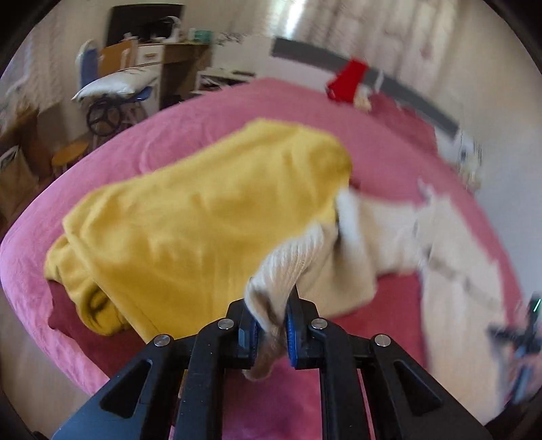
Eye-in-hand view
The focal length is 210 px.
Tell me whether the pink bedspread seen at (237, 105) is closer to the camera than the point at (118, 277).

no

The point at (121, 358) is how far from the camera? A rough figure will do.

~0.13 m

Give me the depth of the point at (268, 294). A rough figure will do.

~0.10 m

i need the depth for the point at (348, 215)
A rough figure will do.

~0.25 m

what depth is the point at (107, 291) at
A rough figure will do.

~0.12 m

